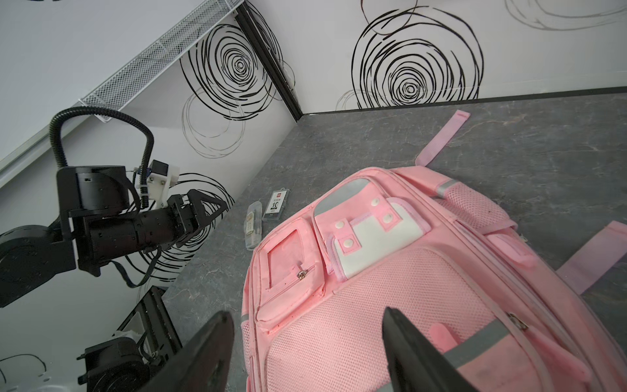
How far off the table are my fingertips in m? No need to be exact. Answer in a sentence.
The tips are 0.26 metres up.
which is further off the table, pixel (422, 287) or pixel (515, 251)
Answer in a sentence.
Pixel (422, 287) is higher.
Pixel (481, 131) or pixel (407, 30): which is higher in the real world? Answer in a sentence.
Pixel (407, 30) is higher.
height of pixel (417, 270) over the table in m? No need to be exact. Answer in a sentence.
It's 0.12 metres up.
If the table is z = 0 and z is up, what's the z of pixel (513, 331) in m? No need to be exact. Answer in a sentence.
It's 0.13 metres up.
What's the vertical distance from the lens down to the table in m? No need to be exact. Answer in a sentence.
The camera is at 0.35 metres.
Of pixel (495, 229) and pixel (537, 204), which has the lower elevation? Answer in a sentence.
It's pixel (537, 204).
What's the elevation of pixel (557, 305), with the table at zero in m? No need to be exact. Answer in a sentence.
It's 0.08 metres up.
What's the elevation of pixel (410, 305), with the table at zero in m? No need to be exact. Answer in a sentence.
It's 0.12 metres up.
